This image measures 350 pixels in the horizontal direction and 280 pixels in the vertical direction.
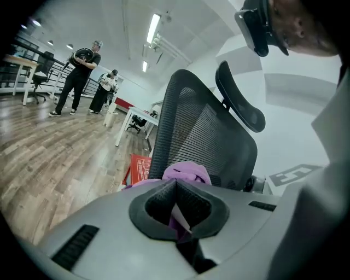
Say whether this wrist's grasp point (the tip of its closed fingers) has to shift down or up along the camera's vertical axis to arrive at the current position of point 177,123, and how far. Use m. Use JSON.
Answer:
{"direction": "up", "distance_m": 0.086}

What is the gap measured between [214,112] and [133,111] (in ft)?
4.641

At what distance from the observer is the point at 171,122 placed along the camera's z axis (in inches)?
6.31

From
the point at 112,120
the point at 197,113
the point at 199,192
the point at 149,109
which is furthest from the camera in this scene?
the point at 149,109

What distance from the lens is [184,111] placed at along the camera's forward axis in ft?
0.607

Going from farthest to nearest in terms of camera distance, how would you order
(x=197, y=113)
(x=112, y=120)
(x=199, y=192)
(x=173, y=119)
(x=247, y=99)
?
(x=112, y=120) > (x=247, y=99) > (x=197, y=113) > (x=173, y=119) > (x=199, y=192)

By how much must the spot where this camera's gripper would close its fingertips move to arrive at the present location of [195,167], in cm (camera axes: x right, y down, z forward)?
(2.8, -0.6, 2.0)

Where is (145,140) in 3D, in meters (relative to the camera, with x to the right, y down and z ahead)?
(-0.921, 0.065, 2.579)

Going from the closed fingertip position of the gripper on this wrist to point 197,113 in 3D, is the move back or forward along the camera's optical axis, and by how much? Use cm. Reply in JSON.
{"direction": "forward", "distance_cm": 9.7}

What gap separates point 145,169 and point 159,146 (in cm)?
37.9

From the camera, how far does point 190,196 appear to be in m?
0.076

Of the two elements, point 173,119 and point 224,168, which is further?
point 224,168

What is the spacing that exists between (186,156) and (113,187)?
929mm

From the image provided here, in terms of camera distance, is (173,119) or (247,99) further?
(247,99)

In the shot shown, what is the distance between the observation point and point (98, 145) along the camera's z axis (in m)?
1.059

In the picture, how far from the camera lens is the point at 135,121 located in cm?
269.3

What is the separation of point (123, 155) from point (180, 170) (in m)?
1.453

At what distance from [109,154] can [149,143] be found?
135.8 cm

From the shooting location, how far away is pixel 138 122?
8.879 ft

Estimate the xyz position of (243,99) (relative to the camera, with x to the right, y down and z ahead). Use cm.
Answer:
(28.1, -16.0, 25.9)

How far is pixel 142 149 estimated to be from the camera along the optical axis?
190.2 cm

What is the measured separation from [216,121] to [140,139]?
2.476m

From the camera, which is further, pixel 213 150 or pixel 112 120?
pixel 112 120

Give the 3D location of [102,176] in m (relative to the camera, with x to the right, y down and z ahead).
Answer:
(-0.783, 0.406, 0.685)

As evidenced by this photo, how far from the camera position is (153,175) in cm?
14.2

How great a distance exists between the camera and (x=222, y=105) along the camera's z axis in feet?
0.874

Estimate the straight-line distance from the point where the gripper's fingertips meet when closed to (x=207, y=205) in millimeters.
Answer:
59
